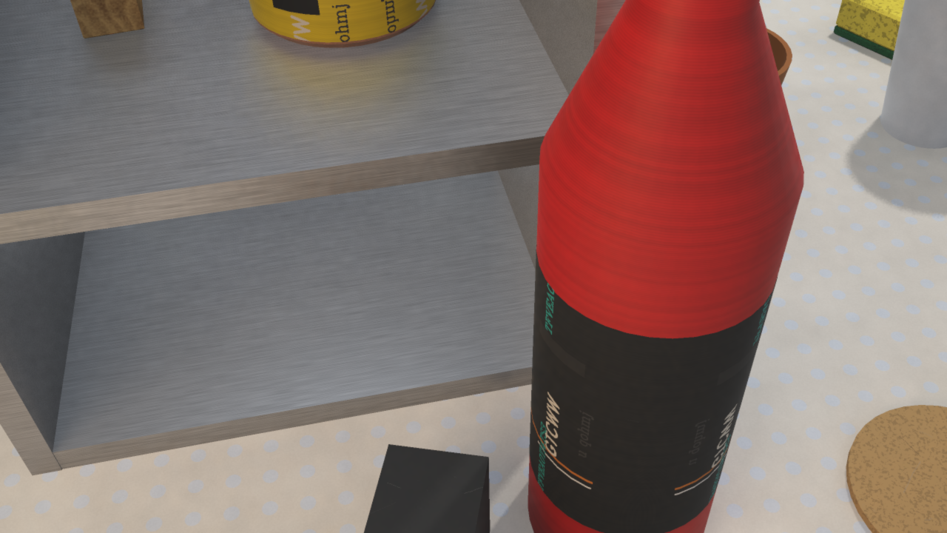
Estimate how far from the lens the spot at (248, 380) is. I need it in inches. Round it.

approx. 17 inches

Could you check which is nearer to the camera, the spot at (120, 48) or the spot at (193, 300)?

the spot at (120, 48)

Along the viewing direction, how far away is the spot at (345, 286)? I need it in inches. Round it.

approx. 19 inches

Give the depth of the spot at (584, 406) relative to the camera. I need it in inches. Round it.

approx. 12 inches

